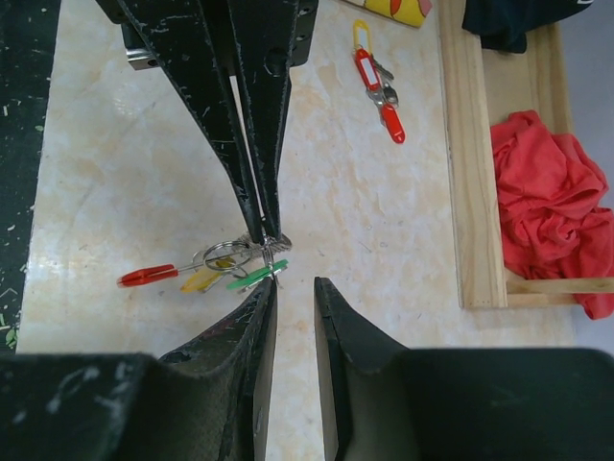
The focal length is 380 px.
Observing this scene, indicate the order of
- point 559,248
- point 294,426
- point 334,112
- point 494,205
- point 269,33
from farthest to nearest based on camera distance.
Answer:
point 559,248
point 494,205
point 334,112
point 294,426
point 269,33

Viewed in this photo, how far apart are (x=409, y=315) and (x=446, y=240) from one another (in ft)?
0.37

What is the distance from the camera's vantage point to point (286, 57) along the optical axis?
11.7 cm

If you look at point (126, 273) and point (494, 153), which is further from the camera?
point (494, 153)

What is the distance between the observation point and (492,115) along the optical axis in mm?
544

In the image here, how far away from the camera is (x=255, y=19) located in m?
0.10

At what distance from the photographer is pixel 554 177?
45.0 cm

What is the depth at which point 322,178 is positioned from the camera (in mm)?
377

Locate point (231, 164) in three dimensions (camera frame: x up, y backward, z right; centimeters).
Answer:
(2.5, -13.8, -2.8)

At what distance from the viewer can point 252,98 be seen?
0.12 metres

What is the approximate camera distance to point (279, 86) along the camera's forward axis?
0.12 m

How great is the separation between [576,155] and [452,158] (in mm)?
157

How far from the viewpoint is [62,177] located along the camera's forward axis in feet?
0.86

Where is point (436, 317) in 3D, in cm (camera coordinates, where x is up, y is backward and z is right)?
(-9.6, -43.0, 14.9)

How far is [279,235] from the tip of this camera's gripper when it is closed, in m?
0.03

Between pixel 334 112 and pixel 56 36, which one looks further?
pixel 334 112

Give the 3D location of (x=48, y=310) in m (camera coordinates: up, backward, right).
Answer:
(-0.051, -0.246, -0.171)

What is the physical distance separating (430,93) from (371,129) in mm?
125

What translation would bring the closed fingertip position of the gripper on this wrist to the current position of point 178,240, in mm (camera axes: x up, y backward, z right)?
(15, -147, -97)

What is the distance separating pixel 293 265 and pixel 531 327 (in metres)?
0.39

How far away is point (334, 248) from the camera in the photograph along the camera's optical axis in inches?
14.62

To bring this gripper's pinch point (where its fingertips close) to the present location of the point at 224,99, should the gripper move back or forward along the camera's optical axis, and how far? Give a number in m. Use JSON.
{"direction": "back", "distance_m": 0.027}

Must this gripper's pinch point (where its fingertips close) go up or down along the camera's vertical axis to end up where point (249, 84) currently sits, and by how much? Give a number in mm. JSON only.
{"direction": "up", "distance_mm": 68}

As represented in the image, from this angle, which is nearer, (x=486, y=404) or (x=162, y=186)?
(x=486, y=404)

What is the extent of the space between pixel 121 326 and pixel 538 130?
1.657 ft

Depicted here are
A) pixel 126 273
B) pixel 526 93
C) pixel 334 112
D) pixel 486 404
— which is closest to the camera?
pixel 486 404

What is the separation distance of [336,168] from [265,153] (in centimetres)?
25.7
